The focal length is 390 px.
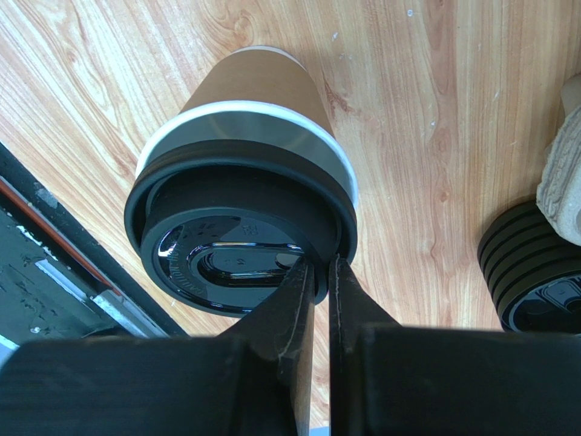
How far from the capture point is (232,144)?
125 millimetres

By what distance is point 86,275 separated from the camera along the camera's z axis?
34.5cm

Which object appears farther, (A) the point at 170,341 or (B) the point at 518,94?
(B) the point at 518,94

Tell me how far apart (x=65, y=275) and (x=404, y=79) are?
0.993ft

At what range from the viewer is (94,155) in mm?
256

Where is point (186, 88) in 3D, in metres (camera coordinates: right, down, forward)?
(-0.059, -0.073, 0.225)

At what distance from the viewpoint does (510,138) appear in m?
0.245

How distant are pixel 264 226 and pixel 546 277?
0.194m

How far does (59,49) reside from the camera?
0.211m

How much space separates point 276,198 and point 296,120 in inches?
1.25

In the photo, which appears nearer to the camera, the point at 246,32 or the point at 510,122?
the point at 246,32

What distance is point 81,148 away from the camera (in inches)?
9.95

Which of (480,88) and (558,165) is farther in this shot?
(480,88)

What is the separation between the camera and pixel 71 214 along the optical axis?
31.0 cm

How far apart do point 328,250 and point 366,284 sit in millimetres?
229

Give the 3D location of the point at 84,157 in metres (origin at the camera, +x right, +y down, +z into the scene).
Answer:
(-0.131, -0.038, 0.258)

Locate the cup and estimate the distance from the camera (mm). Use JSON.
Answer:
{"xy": [255, 86], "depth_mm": 151}

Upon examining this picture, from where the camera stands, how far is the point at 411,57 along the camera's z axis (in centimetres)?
21.1
